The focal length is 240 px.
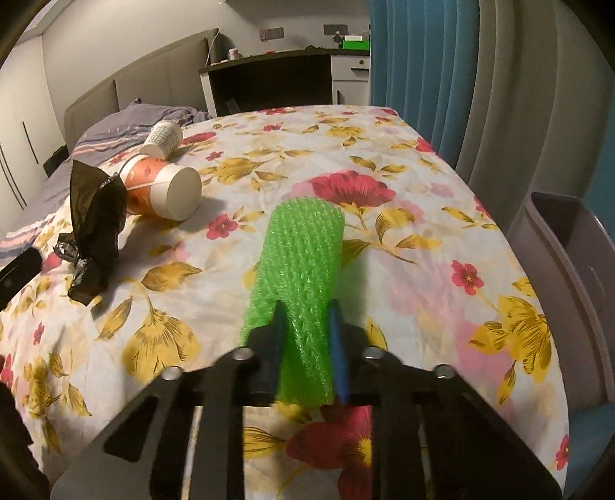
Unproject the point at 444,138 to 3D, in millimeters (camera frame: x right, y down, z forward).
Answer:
(326, -263, 443)

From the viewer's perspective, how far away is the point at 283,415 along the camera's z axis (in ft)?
0.336

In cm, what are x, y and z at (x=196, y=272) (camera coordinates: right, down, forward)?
(-8.5, 1.6, 17.1)

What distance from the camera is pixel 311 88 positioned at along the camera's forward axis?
1139 mm

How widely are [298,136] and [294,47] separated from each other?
5.314 feet

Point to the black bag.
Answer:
(94, 227)

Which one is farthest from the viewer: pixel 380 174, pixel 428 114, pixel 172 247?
pixel 428 114

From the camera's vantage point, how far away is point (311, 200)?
15.9cm

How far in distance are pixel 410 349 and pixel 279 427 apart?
86 millimetres

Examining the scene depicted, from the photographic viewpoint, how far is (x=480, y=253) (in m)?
0.164

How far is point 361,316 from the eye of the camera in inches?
5.50

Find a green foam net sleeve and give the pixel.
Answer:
(304, 265)

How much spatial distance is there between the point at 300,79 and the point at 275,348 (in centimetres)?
146.0

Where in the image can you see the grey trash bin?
[569, 269]

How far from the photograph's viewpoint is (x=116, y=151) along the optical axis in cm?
96.1

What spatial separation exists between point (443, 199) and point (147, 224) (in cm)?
32.0

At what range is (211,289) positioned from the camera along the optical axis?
16.0cm

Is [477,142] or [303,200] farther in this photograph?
[477,142]

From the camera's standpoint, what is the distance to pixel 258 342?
0.086 metres

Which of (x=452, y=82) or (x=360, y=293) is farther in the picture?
(x=452, y=82)
